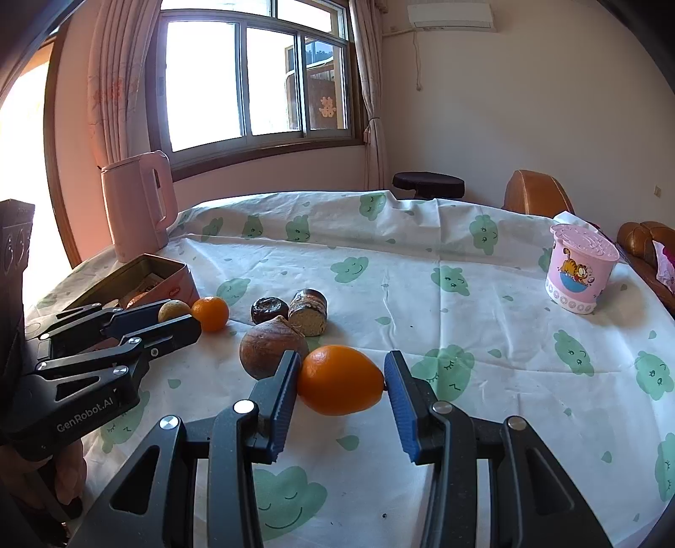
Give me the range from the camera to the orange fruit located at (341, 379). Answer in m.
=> 0.103 metres.
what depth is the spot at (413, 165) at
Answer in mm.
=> 2233 millimetres.
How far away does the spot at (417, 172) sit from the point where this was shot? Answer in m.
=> 2.075 metres.
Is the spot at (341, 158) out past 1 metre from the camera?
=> Yes.
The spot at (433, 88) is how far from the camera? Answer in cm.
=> 172.1 centimetres.
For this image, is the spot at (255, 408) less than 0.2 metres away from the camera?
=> Yes.
